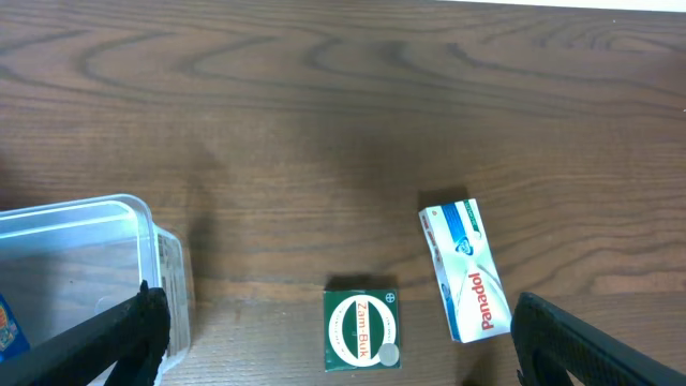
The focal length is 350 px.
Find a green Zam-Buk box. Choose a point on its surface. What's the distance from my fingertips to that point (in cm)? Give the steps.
Where the fingertips would meet: pixel (339, 319), depth: about 9.5 cm
Green Zam-Buk box: pixel (360, 311), depth: about 29.0 cm
Ahead = object depth - fingertip depth = 29.0 - 9.5 = 19.5 cm
Right of the fingertips: about 1.8 cm
Down from the fingertips: about 6.5 cm
Straight-line distance = sqrt(ahead^2 + right^2 + down^2) = sqrt(19.5^2 + 1.8^2 + 6.5^2) = 20.6 cm
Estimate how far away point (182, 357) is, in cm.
28.3
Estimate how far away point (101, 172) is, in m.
0.328
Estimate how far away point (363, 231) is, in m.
0.336
